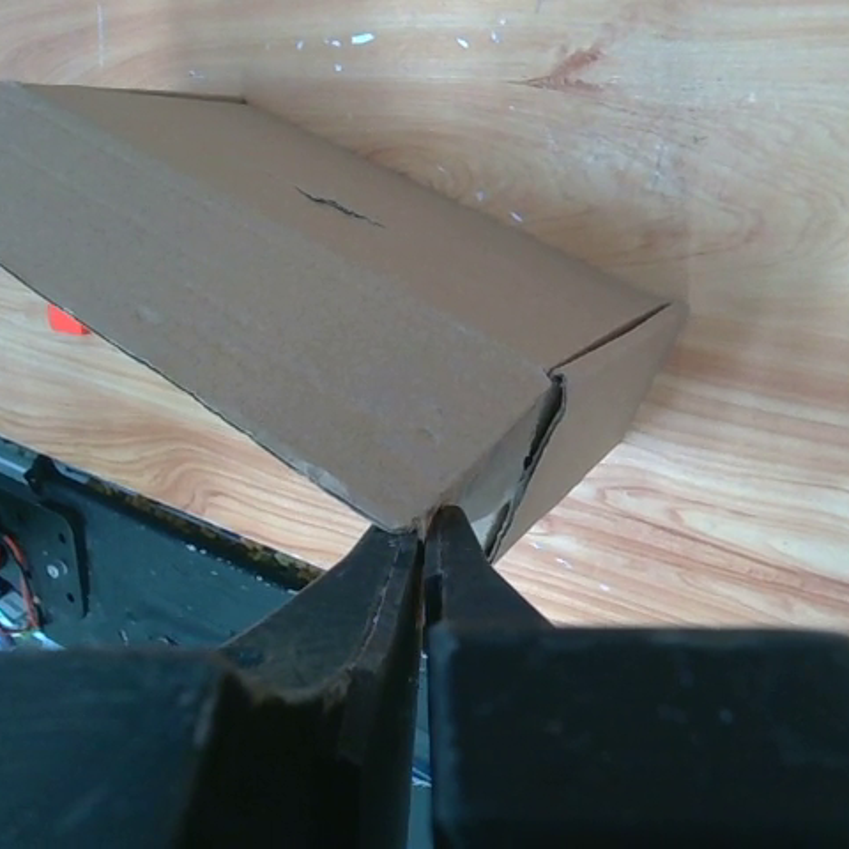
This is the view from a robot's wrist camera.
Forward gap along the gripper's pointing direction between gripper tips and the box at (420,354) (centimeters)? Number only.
2.4

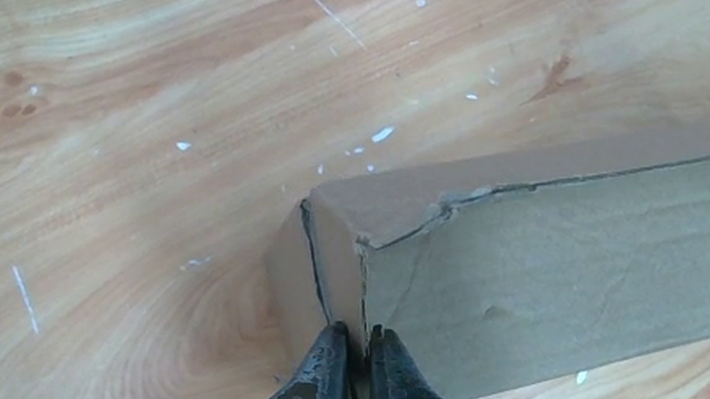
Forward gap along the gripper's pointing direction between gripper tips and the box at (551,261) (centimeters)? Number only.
3.0

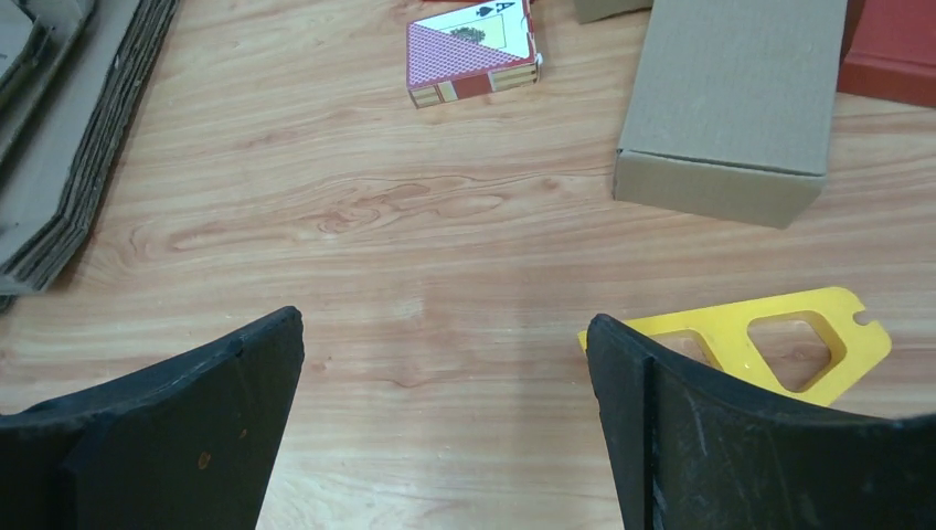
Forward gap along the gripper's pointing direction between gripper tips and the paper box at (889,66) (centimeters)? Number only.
15.7

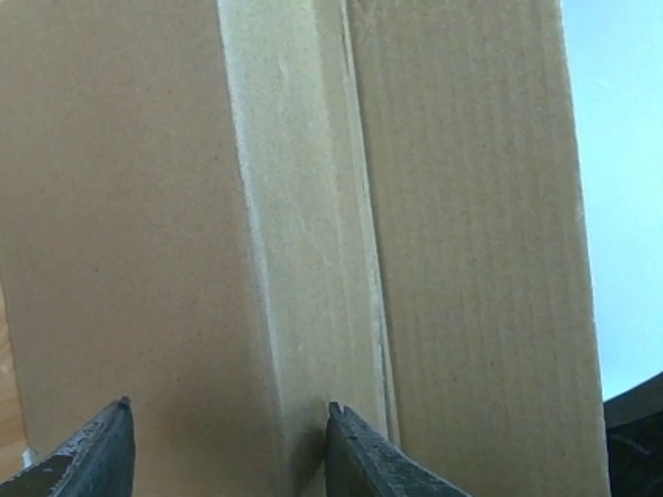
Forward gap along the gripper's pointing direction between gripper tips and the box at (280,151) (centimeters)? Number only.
3.3

